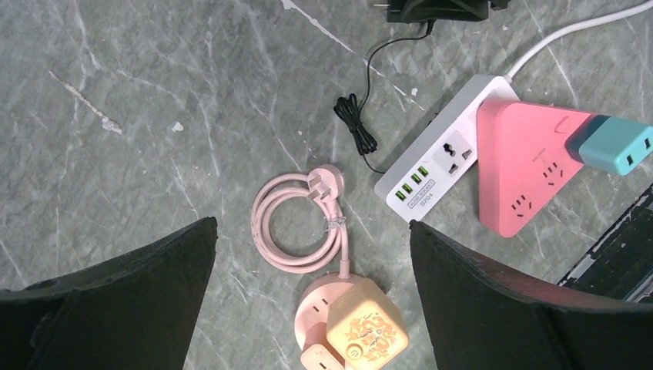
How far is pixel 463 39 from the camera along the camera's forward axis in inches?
13.48

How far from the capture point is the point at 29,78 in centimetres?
37.0

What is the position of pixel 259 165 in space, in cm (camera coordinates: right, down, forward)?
(-7.3, -2.4, 36.6)

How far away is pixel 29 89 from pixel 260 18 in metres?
0.275

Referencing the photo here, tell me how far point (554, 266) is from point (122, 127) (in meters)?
0.502

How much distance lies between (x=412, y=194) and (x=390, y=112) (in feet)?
0.304

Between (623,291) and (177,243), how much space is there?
456 millimetres

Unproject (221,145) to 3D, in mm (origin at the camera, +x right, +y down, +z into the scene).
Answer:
(-115, -46, 366)

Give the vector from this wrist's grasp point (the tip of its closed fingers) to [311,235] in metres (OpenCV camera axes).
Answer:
(-0.010, 0.036, 0.222)

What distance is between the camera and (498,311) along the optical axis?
0.073 metres

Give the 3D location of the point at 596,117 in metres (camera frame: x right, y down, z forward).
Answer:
(0.244, -0.063, 0.297)

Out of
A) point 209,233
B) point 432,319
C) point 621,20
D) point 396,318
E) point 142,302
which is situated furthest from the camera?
point 621,20

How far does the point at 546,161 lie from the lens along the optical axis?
1.011 feet

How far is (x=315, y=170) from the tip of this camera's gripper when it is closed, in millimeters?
186

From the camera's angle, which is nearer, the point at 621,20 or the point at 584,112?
the point at 584,112

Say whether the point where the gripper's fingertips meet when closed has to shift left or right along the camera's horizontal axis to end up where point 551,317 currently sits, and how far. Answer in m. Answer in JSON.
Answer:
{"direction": "right", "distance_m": 0.045}

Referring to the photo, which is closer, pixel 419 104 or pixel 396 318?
pixel 396 318

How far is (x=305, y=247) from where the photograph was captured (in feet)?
1.223

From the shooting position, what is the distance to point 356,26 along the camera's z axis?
347 mm

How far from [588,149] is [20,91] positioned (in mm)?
585

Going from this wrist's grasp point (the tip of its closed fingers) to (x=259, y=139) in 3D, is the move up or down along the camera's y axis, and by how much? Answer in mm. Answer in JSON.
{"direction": "up", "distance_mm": 70}

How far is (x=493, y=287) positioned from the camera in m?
0.077

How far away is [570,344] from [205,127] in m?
0.368

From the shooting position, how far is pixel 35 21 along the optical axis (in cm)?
36.4

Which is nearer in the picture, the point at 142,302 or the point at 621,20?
the point at 142,302

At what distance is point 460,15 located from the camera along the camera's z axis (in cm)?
28.6

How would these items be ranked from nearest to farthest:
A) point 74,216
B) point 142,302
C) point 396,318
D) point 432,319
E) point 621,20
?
point 142,302, point 432,319, point 396,318, point 621,20, point 74,216
